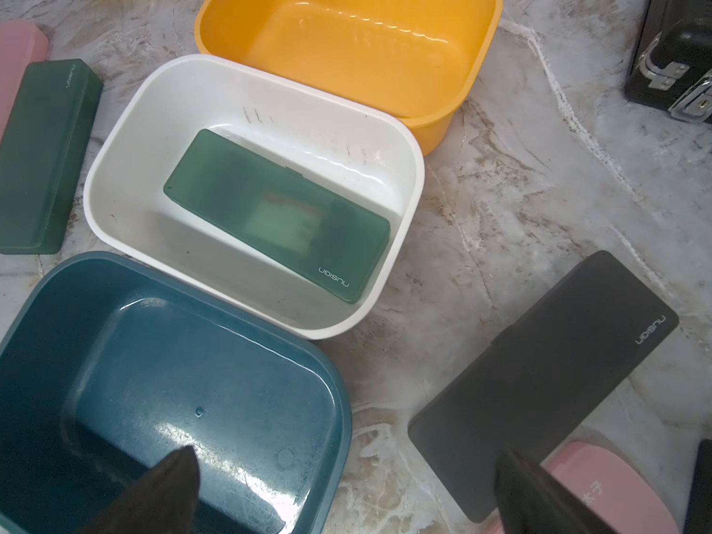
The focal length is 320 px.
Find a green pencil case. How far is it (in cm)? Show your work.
Location: (321, 234)
Edge pixels: (257, 250), (300, 174)
Size in pixels = sqrt((300 - 257)^2 + (250 - 174)^2) = 87 px
True size: about 7.0 cm
Distance from the camera = focal length * true size / size in pixels = 320 * 7.0 / 87 = 25.7 cm
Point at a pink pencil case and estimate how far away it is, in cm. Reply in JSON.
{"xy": [10, 44], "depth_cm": 36.5}
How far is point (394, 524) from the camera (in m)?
0.23
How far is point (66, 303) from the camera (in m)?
0.24
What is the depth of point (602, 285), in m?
0.23
